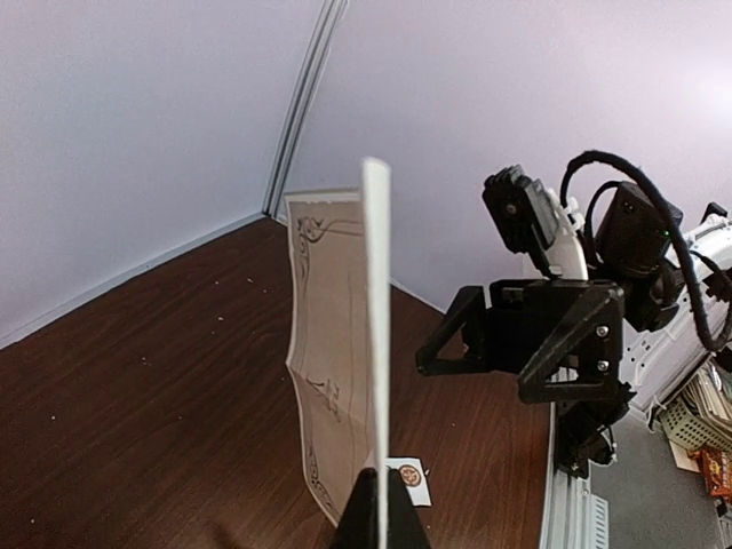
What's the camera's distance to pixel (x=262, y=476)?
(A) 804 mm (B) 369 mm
B
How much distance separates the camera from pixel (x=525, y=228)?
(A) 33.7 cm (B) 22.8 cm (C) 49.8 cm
B
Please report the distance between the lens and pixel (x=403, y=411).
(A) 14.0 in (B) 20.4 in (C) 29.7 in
B
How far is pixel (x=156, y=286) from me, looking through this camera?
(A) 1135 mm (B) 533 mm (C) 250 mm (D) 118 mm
B
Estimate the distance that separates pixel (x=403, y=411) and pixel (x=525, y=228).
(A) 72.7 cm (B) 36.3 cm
B
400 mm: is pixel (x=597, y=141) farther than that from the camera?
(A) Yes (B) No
A
